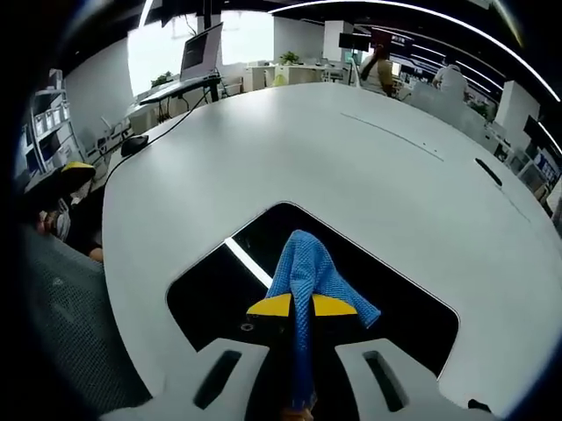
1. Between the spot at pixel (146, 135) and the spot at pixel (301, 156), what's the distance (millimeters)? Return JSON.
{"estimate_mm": 453}
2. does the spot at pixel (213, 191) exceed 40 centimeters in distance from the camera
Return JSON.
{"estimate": false}
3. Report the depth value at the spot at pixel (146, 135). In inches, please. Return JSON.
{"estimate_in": 14.4}
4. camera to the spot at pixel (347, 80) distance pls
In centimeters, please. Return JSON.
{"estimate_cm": 340.4}
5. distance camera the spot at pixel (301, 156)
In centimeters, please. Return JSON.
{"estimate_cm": 27.1}
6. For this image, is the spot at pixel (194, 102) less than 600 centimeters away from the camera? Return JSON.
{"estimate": true}
